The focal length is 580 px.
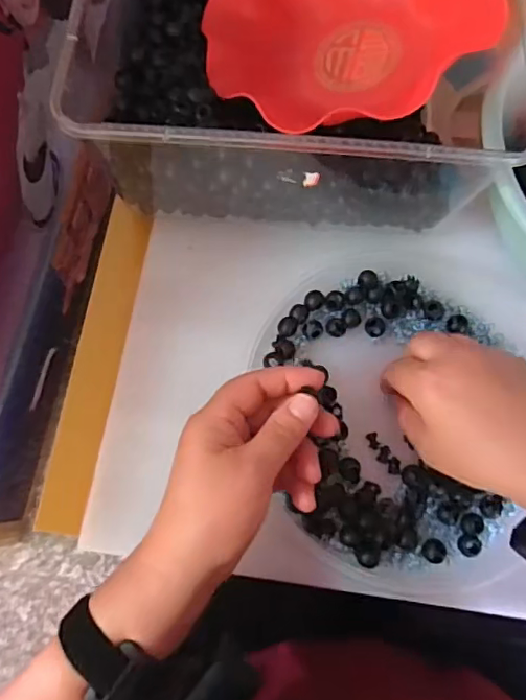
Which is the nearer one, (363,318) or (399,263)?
(363,318)

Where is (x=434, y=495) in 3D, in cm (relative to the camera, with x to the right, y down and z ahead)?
(12.0, 10.1, 42.3)

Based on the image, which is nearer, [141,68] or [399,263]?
[141,68]

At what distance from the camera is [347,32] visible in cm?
49.1

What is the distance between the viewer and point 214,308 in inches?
18.93

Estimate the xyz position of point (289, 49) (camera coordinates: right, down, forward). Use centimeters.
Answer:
(2.3, -26.8, 50.0)

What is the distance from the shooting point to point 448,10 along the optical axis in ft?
1.498

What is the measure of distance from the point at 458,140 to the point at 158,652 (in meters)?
0.459

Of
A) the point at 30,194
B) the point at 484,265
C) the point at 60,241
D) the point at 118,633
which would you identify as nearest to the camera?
the point at 118,633

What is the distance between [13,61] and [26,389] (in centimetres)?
40.4

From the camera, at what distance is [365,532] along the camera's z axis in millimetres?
407

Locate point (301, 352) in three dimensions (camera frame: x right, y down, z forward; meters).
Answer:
(0.029, 0.001, 0.450)

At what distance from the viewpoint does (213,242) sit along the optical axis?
19.07 inches

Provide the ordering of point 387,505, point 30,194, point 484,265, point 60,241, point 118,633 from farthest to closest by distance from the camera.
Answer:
1. point 60,241
2. point 30,194
3. point 484,265
4. point 387,505
5. point 118,633

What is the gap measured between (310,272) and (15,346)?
1.325 feet

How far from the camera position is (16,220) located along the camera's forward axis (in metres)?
0.628

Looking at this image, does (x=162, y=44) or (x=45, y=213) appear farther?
(x=45, y=213)

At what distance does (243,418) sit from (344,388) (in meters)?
0.121

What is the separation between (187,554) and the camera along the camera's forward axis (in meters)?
0.312

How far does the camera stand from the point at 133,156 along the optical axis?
40.7cm

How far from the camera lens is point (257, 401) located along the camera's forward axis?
0.356 meters

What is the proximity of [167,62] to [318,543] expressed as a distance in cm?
36.7

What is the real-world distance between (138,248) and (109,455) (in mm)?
176
